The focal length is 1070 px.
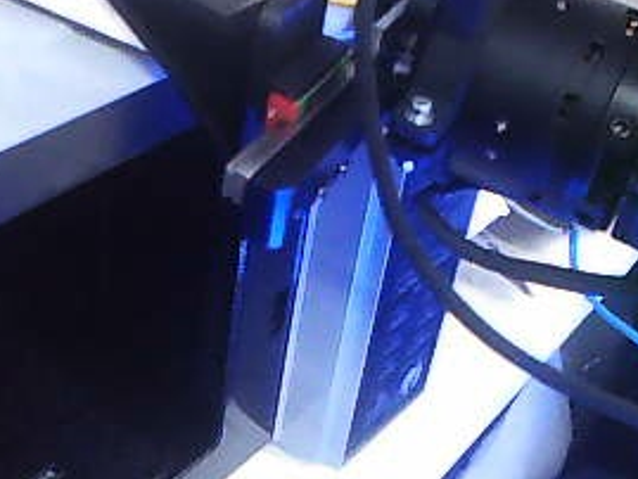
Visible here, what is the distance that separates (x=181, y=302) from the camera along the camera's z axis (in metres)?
0.475

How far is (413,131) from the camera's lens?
263 millimetres

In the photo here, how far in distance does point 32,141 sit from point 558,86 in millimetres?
132

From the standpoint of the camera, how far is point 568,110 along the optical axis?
0.828 feet

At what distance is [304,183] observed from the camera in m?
0.242

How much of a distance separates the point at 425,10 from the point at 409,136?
3.1cm

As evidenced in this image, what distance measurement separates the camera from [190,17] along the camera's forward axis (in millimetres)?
277

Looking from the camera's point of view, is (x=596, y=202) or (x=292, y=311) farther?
(x=292, y=311)

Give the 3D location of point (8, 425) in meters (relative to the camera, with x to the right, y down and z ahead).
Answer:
(-0.139, 0.084, 0.479)

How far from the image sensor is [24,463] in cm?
46.5

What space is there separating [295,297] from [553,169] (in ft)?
0.739

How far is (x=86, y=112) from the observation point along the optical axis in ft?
0.939

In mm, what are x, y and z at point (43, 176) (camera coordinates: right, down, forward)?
(-73, -17, 283)

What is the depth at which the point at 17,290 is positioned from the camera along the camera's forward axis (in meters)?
0.542

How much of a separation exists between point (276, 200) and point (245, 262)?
0.792 ft

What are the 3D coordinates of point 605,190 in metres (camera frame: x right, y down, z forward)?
(0.067, -0.011, 0.255)

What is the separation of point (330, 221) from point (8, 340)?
0.608 ft

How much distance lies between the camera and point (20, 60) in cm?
30.0

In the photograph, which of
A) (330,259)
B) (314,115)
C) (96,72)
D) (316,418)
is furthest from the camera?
(316,418)

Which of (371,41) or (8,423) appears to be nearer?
(371,41)

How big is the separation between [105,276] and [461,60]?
294 millimetres

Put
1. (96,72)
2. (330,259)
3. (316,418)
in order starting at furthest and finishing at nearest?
(316,418)
(330,259)
(96,72)

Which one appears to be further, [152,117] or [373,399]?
[373,399]
